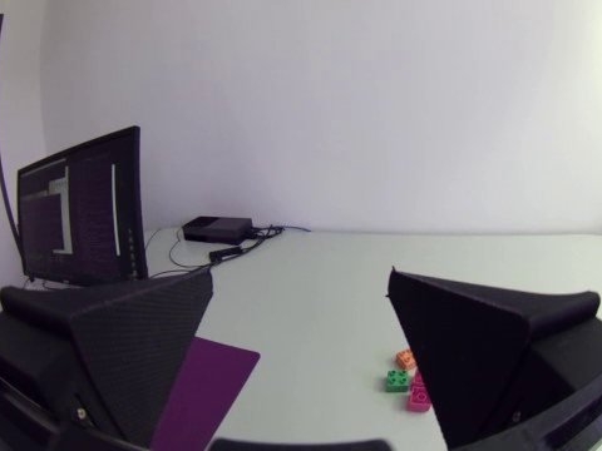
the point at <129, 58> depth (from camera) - 929 mm
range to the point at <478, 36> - 572 mm
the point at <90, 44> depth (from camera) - 957 mm
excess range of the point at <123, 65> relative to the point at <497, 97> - 326 mm
